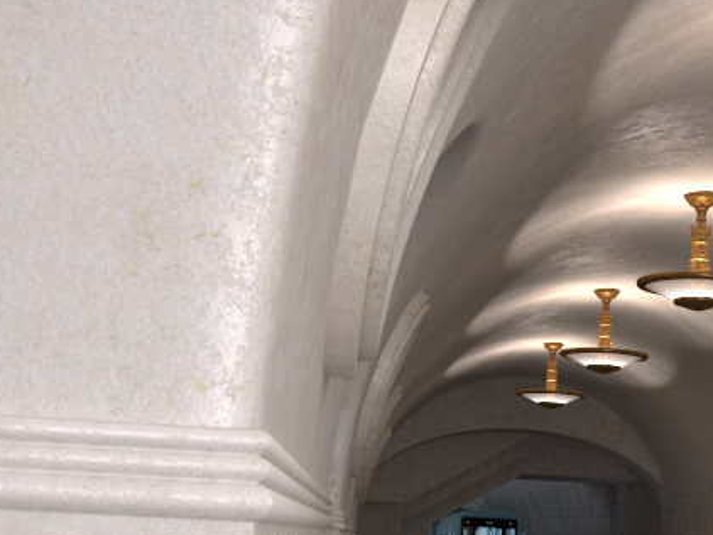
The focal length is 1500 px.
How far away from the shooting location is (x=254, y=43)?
5.64ft

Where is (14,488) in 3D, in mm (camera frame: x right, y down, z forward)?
(-365, 238, 1628)

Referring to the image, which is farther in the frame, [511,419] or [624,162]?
[511,419]

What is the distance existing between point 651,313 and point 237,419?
16.6 meters

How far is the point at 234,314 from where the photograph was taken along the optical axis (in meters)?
1.69

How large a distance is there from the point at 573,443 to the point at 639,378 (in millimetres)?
6444

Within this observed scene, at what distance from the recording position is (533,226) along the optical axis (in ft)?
38.7

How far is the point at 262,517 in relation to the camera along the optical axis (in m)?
1.63

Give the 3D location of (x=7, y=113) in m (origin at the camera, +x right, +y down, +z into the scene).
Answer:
(-0.38, -0.17, 1.72)

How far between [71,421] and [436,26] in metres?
1.42

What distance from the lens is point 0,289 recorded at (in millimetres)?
1692

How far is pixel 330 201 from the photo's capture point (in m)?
2.43

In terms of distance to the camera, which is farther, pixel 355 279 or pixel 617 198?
pixel 617 198

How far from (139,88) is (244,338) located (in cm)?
30

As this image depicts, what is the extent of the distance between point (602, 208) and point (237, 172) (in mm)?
10763

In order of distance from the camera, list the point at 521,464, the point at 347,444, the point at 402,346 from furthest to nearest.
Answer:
the point at 521,464, the point at 402,346, the point at 347,444

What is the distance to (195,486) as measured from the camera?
5.35 ft

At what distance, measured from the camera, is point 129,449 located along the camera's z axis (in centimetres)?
165

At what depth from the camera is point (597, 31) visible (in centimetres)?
667

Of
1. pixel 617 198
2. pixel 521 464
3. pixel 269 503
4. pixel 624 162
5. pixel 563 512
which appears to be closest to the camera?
pixel 269 503

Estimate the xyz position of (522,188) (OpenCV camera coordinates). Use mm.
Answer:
(1065, -505, 9608)

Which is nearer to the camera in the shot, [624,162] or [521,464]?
[624,162]

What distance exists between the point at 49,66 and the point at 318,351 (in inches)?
50.4
